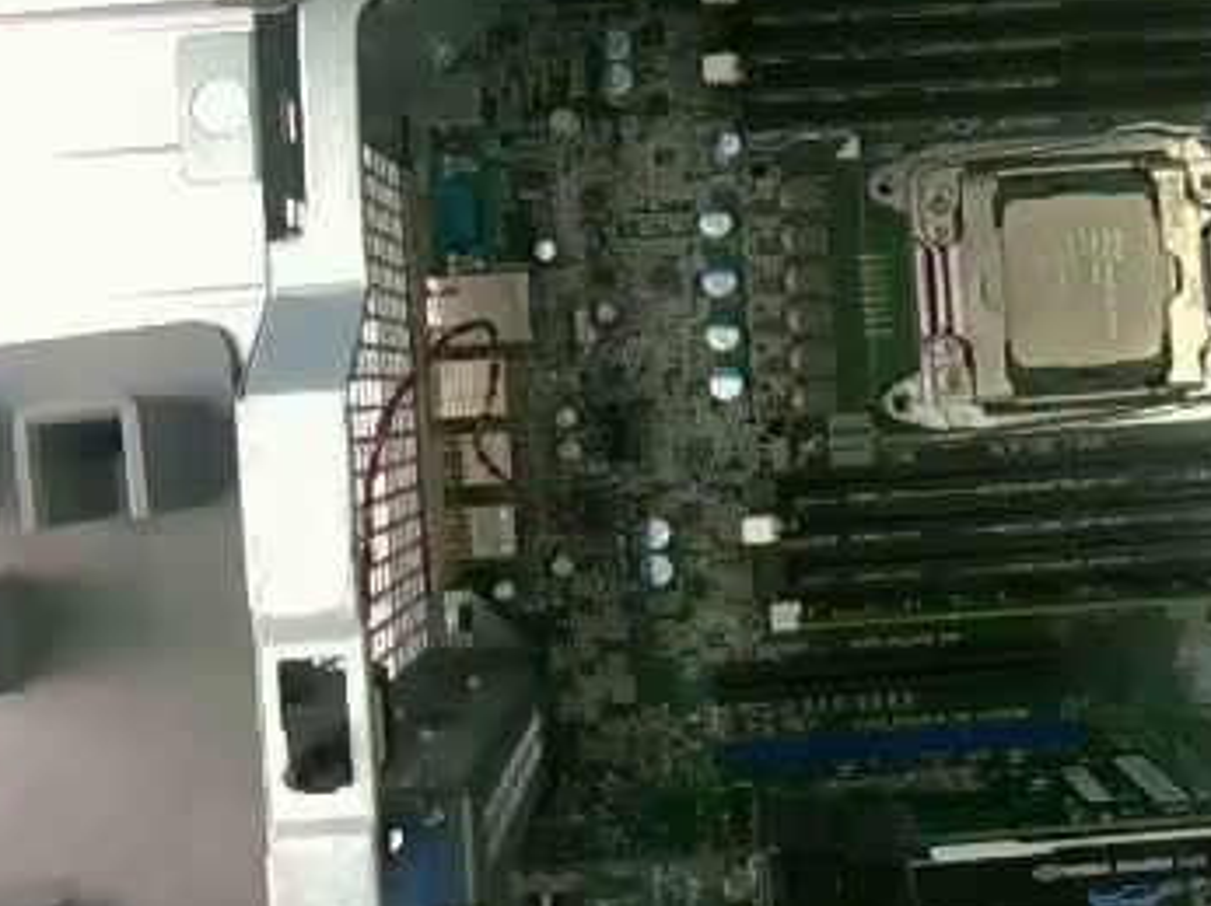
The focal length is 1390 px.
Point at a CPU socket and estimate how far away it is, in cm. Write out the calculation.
Position in the image: (1083, 257)
Endpoints: (1065, 142), (1082, 417)
Size in pixels = sqrt((1082 - 1065)^2 + (417 - 142)^2) = 276 px
Real size: about 7.1 cm
Depth = focal length * real size / size in pixels = 1390 * 7.1 / 276 = 35.8 cm
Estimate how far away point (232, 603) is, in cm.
36.5
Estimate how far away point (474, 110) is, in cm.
35.0
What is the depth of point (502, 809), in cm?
27.8
